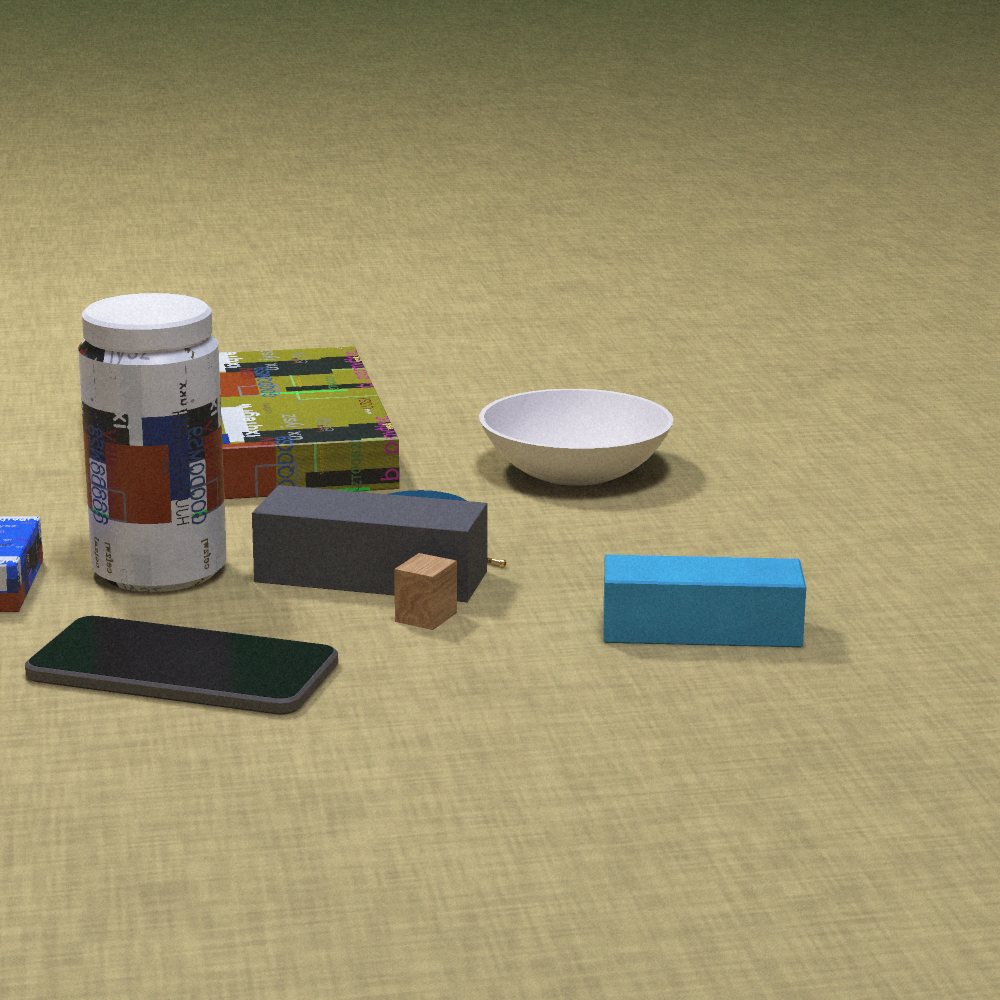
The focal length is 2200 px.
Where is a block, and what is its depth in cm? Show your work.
Location: (704, 601)
Edge pixels: (604, 598), (804, 603)
Span in the image = sqrt((804 - 604)^2 + (603 - 598)^2) = 200 px
Actual span: about 10.0 cm
Distance from the camera = focal length * actual span / span in the image = 2200 * 10.0 / 200 = 110.0 cm
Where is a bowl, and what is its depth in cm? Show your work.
Location: (575, 429)
Edge pixels: (488, 437), (665, 437)
Span in the image = 665 - 488 = 177 px
Actual span: about 10.6 cm
Distance from the camera = focal length * actual span / span in the image = 2200 * 10.6 / 177 = 131.8 cm
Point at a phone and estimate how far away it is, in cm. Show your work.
Location: (184, 664)
Edge pixels: (43, 647), (321, 681)
Span in the image = sqrt((321 - 43)^2 + (681 - 647)^2) = 280 px
Actual span: about 14.3 cm
Distance from the camera = focal length * actual span / span in the image = 2200 * 14.3 / 280 = 112.4 cm
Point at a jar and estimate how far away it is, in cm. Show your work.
Location: (152, 441)
Edge pixels: (146, 293), (157, 591)
Span in the image = sqrt((157 - 146)^2 + (591 - 293)^2) = 298 px
Actual span: about 15.8 cm
Distance from the camera = focal length * actual span / span in the image = 2200 * 15.8 / 298 = 116.6 cm
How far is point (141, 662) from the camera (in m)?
1.065
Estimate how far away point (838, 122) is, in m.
2.483
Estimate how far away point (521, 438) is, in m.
1.378
